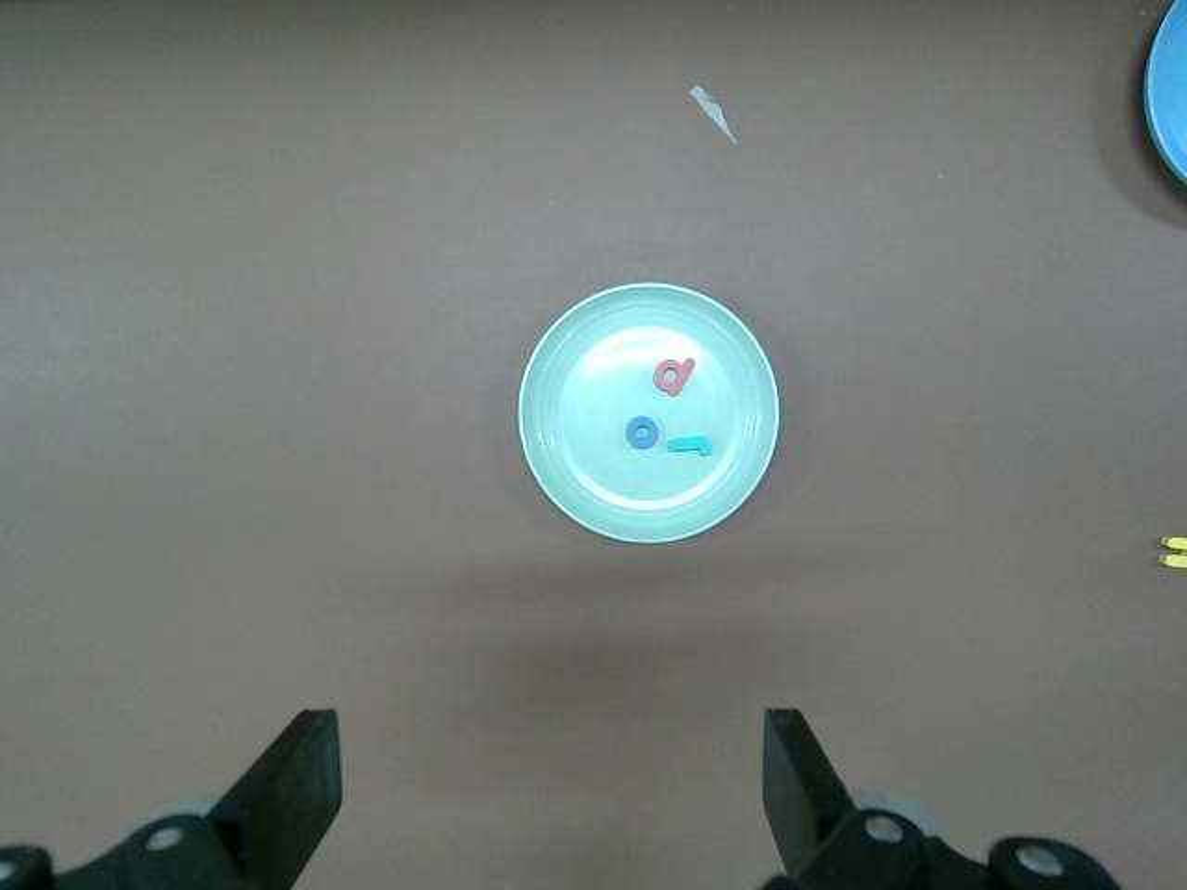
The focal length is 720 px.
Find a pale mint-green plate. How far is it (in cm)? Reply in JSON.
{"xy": [637, 481], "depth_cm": 56.9}
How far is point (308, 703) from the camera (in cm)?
60.1
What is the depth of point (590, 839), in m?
0.60
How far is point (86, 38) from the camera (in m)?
0.57
